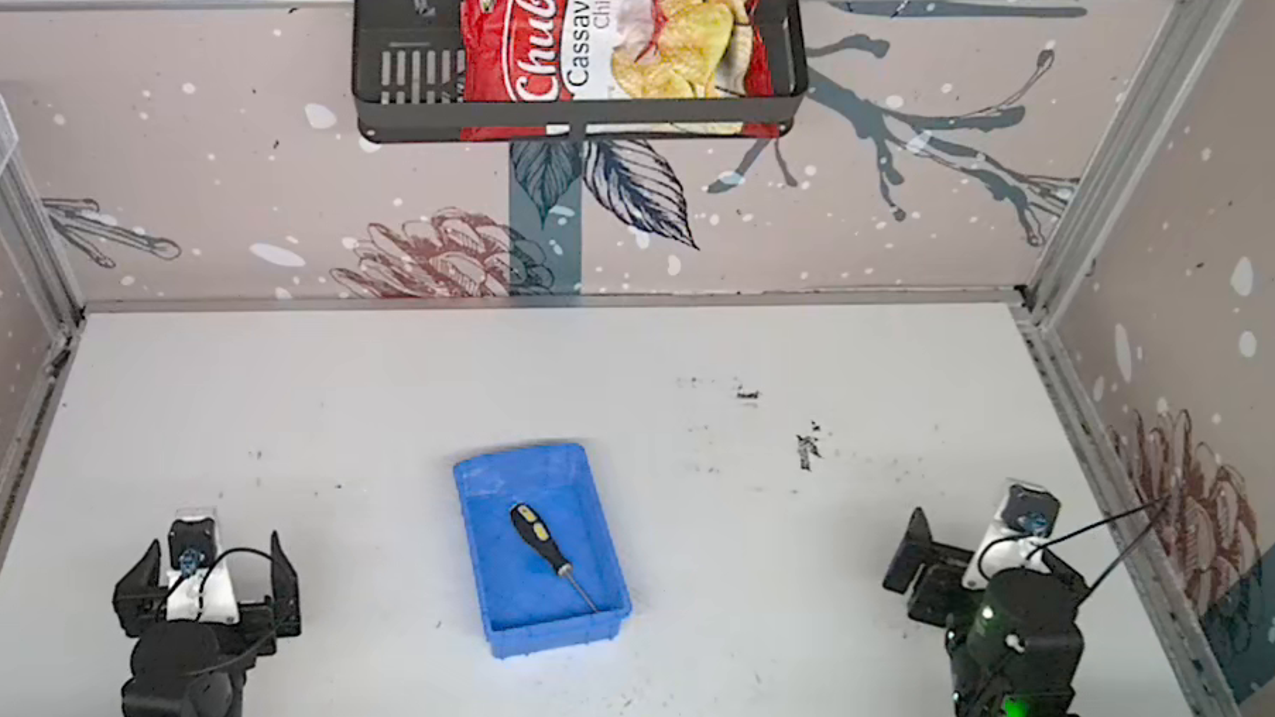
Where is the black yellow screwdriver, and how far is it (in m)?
(524, 517), 1.010 m
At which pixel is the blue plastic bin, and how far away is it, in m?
(528, 607), 0.983 m
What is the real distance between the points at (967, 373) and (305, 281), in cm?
78.8
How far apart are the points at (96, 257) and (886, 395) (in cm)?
93.2
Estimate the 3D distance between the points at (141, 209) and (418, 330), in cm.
34.8
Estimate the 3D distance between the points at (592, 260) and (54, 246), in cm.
63.6
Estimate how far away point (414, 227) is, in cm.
120.3
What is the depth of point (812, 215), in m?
1.199
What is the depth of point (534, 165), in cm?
114.5
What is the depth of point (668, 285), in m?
1.262
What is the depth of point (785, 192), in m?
1.168
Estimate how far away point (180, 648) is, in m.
0.687
